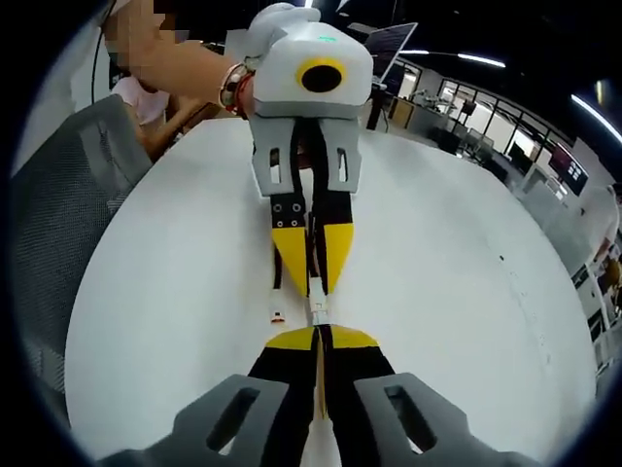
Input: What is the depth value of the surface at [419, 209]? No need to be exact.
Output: About 11 inches.
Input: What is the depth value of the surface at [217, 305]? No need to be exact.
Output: About 6 inches.
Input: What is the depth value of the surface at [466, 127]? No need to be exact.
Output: About 136 inches.
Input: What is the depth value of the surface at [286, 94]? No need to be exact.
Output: About 4 inches.
